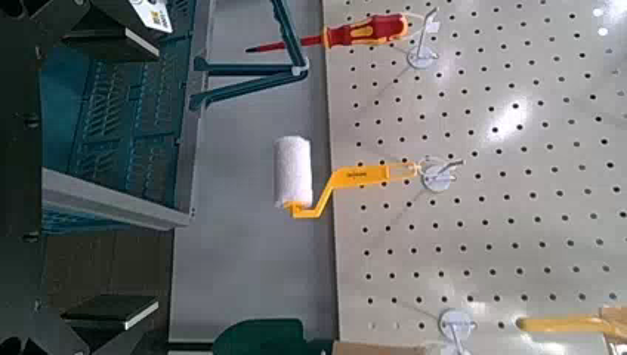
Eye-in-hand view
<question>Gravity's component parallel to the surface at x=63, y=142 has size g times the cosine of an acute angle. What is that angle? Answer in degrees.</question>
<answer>Approximately 6°</answer>
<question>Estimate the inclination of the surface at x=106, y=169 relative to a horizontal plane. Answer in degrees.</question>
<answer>Approximately 6°</answer>
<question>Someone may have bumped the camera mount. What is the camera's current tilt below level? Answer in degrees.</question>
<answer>Approximately 72°</answer>
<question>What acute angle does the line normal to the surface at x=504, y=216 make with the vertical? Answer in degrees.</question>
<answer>Approximately 1°</answer>
